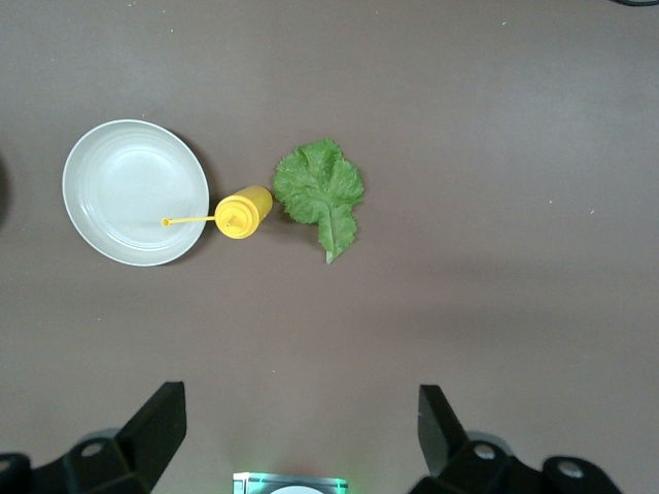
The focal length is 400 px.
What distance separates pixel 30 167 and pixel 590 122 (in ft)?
2.570

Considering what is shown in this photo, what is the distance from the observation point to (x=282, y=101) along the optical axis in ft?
1.760

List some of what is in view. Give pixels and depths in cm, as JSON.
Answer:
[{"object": "lettuce leaf", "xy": [320, 192], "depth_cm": 55.2}]

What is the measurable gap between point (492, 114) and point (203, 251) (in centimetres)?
45.2

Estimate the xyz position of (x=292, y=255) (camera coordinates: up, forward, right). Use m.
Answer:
(-0.010, 0.588, -0.058)

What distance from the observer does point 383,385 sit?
25.22 inches

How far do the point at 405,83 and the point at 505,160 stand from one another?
17.6 cm

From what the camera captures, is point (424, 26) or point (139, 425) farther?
point (424, 26)

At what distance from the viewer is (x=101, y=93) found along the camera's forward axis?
1.737 feet

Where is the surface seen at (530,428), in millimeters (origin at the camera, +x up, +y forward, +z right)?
(-303, 665, 335)

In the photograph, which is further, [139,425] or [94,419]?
[94,419]

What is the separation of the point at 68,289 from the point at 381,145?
510 millimetres

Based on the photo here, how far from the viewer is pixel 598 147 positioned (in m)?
0.556

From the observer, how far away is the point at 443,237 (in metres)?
0.584

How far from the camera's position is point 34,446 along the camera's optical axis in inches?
25.91

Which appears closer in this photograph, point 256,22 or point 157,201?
point 256,22

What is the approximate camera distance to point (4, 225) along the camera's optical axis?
0.571 m

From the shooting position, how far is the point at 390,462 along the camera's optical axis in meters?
0.677
